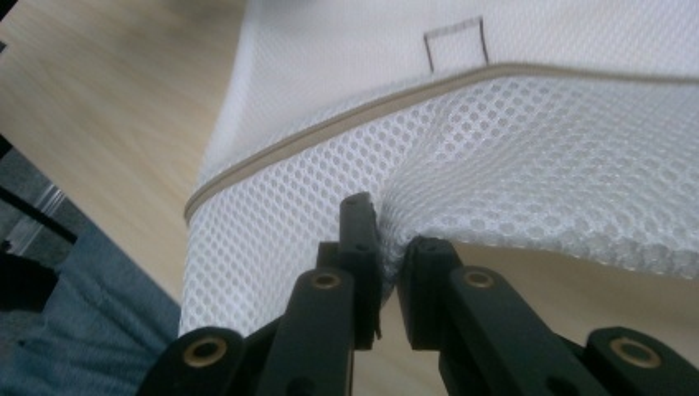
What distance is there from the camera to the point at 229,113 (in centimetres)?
23.2

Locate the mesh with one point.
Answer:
(534, 149)

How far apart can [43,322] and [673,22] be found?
0.464 meters

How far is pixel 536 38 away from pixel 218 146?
19.5 cm

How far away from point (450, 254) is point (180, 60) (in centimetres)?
26.9

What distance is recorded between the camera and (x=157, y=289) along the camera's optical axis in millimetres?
274

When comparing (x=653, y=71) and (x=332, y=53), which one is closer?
(x=653, y=71)

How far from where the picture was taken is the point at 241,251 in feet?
0.497

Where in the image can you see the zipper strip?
[330, 127]

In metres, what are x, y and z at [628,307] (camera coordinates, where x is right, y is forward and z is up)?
(0.119, 0.151, -0.047)

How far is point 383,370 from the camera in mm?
164

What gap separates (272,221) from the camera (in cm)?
15.1

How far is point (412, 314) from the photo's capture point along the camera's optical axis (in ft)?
0.246

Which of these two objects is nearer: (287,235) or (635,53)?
(287,235)

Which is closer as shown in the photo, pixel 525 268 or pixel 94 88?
pixel 525 268

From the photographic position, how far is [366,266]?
0.248 feet

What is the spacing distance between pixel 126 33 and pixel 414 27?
23.8 centimetres

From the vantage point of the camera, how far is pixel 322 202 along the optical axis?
143 mm

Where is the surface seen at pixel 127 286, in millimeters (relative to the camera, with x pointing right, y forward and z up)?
(-172, 277, -69)
